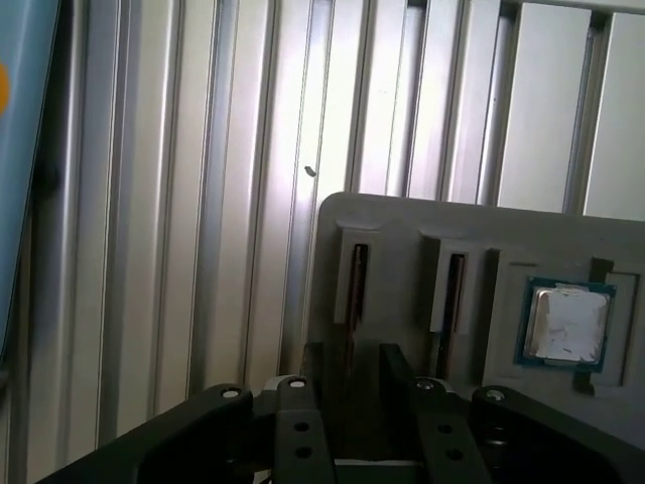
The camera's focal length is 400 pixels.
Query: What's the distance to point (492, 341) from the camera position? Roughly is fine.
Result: About 16 centimetres.
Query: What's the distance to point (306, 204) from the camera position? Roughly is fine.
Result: About 17 centimetres.
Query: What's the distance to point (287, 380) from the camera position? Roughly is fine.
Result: About 12 centimetres.
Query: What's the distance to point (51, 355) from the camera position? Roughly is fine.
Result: About 18 centimetres.
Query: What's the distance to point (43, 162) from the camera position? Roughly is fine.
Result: About 17 centimetres.
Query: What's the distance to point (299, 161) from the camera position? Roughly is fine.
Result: About 17 centimetres.
